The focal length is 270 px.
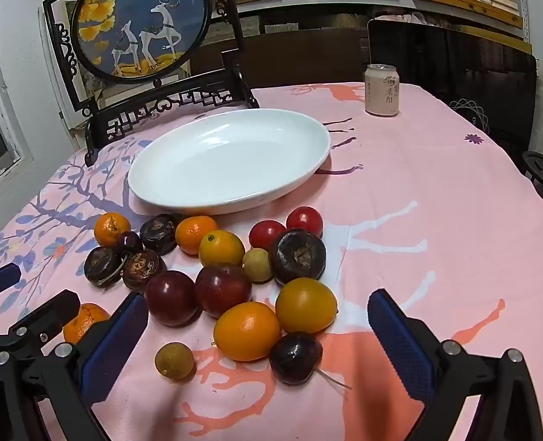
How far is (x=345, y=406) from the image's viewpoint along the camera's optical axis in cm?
12.0

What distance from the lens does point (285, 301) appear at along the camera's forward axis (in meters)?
0.15

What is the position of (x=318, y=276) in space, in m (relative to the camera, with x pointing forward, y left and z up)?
(0.188, -0.034, -0.041)

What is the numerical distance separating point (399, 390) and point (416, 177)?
22.7 cm

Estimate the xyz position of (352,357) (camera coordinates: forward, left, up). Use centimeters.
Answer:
(14.3, -5.1, -8.5)

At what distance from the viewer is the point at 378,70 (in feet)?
1.24

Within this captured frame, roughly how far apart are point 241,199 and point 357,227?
0.10 m

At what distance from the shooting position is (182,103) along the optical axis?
52.5cm

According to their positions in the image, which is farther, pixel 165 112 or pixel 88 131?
pixel 165 112

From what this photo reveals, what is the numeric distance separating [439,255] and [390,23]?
109.4cm

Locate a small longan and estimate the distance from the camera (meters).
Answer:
[174, 360], 0.136 meters

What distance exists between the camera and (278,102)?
533 millimetres

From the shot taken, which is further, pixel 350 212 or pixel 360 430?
pixel 350 212

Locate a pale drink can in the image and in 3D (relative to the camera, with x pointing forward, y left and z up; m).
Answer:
(381,90), at (0.389, -0.193, 0.222)

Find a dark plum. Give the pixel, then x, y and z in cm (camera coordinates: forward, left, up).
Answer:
(296, 358), at (12.8, -1.4, -7.4)

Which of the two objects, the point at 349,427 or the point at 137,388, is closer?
the point at 349,427

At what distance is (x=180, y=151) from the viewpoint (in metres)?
0.38

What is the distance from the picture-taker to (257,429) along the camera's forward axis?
0.372 ft

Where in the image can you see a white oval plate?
(319, 139)

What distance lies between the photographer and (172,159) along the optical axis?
1.187ft

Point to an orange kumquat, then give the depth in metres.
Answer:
(247, 331), 0.140 metres

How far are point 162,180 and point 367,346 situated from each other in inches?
11.77
